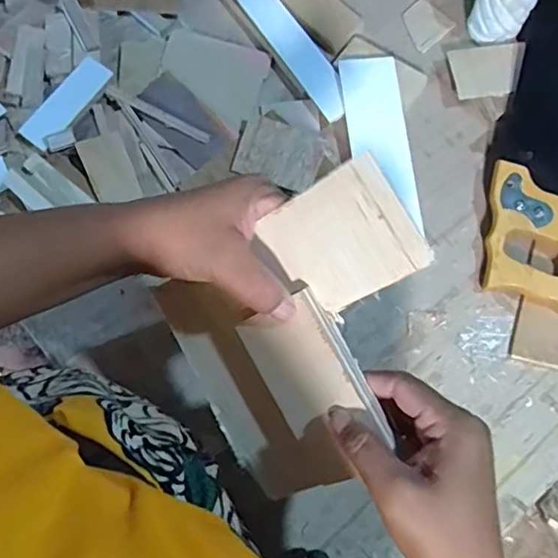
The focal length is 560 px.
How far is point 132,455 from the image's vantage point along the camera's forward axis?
1.129 ft

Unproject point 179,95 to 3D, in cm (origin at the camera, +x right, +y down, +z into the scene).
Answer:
(-11.5, -21.1, 63.2)

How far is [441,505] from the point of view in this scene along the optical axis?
27.6 centimetres

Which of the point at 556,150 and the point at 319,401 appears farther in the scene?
the point at 556,150

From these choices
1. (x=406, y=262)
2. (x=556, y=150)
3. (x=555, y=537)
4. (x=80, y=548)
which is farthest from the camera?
(x=555, y=537)

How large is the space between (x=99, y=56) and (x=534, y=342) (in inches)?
22.69

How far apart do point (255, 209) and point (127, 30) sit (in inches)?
17.96

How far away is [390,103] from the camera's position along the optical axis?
618 mm

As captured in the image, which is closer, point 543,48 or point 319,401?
point 319,401

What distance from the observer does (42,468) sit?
0.246 meters

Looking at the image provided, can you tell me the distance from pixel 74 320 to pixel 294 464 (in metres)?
0.301

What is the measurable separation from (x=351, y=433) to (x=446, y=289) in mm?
302

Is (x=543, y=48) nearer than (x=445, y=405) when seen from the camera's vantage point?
No

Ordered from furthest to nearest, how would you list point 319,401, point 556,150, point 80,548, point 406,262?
point 556,150 → point 319,401 → point 406,262 → point 80,548

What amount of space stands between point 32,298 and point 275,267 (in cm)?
15.2

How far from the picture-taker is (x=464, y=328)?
56.0 centimetres

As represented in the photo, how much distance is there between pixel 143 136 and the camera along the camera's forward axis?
2.041 ft

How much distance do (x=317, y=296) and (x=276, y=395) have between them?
7.0cm

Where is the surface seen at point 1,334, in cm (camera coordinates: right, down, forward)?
(-32.7, 6.5, 65.7)

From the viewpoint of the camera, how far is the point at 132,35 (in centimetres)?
65.6

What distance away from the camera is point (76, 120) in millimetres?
615

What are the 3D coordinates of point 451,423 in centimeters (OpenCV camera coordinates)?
(9.3, 7.8, 30.3)

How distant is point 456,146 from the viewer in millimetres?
620
